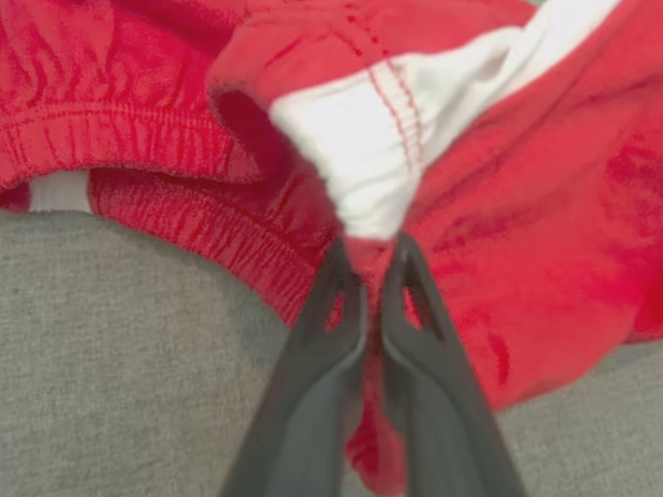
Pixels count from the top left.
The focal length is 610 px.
Prompt: distance camera the spot at pixel <65, 94>
Response: ~150 mm

Prompt: Does the camera see the spot at pixel <88, 79> at a greater distance than the spot at pixel <192, 312>? (yes/no)
Response: No

Prompt: What distance separates the spot at pixel <81, 234> from the spot at pixel <88, 79>?
Response: ~52 mm

Prompt: Would you say the spot at pixel <211, 362> lies more than 410 mm from where the camera is? (yes/no)
Response: No

Prompt: Please report the distance between the lens and the spot at pixel <229, 400>.
Response: ~171 mm

Prompt: How far away does the spot at pixel <45, 252> sit from the point where this was shot?
Response: ~181 mm

Prompt: What is the direct line distance between the spot at pixel <45, 252> and the spot at pixel <229, 400>?
Response: ~70 mm

